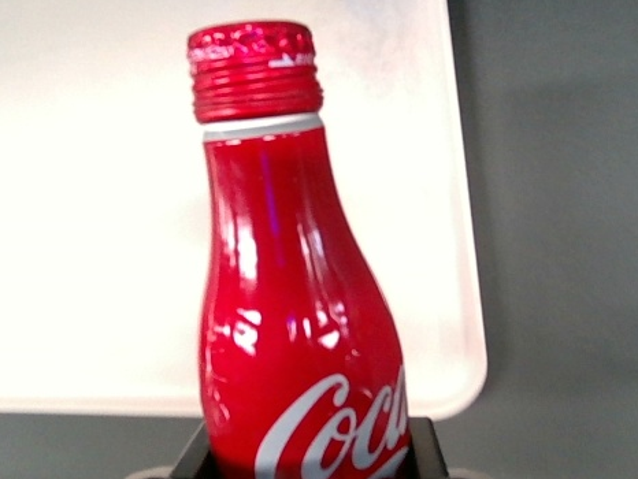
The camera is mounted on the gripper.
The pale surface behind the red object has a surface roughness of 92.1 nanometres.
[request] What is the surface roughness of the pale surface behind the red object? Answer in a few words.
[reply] 92.1 nanometres
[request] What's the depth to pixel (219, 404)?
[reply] 4.5 inches
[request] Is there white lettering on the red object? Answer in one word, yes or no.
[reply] Yes
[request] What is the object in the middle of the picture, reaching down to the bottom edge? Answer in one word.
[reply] Bottle
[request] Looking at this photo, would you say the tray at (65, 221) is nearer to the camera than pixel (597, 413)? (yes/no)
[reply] no
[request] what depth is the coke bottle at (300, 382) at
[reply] 4.3 inches
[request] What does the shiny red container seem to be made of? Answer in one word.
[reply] Metal
